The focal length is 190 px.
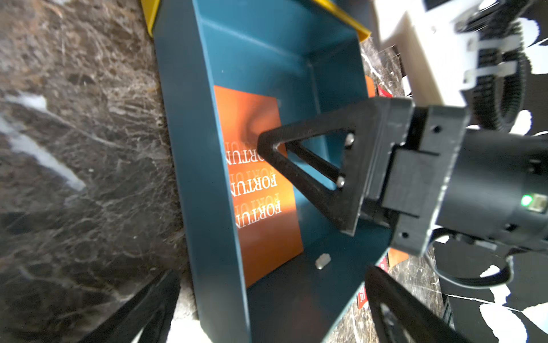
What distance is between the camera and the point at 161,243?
113 millimetres

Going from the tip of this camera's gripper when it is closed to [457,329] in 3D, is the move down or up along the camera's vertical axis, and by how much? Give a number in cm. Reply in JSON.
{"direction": "down", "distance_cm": 39.6}

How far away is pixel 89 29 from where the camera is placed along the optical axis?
106 millimetres

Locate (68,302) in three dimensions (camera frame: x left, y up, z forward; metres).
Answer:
(0.090, -0.057, 0.086)

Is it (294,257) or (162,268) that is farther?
(294,257)

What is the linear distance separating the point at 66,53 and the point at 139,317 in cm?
12.4

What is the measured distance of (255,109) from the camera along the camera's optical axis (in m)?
0.168

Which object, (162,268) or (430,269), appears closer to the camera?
(162,268)

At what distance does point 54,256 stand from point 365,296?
30.6 cm

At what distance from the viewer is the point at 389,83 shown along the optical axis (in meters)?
0.509

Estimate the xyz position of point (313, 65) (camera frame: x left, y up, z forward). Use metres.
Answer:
(-0.052, 0.110, 0.224)

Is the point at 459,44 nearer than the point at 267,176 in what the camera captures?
Yes

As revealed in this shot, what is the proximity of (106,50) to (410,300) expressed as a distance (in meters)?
0.184

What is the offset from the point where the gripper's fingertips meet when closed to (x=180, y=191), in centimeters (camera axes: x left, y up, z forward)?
(5.3, 3.6, 2.0)

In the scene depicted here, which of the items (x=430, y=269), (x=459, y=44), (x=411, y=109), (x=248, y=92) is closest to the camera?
(x=411, y=109)

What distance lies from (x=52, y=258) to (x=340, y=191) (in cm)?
13.4

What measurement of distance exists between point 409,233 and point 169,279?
0.353 ft

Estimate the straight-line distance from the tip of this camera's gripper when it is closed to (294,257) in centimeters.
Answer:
8.7

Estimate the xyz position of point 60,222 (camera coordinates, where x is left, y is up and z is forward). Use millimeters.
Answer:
(96, -24, 88)

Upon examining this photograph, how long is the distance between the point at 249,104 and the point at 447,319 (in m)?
0.776

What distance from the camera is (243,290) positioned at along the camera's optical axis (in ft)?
0.270

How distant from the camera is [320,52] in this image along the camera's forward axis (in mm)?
210

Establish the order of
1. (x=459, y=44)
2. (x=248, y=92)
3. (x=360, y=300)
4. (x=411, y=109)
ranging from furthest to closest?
(x=360, y=300) > (x=248, y=92) > (x=459, y=44) > (x=411, y=109)

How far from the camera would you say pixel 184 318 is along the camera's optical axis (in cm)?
11.5

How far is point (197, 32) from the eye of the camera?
0.083m

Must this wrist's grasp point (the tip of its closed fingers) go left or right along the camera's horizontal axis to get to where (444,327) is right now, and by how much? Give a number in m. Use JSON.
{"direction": "right", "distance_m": 0.054}

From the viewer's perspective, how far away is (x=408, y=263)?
0.389 meters
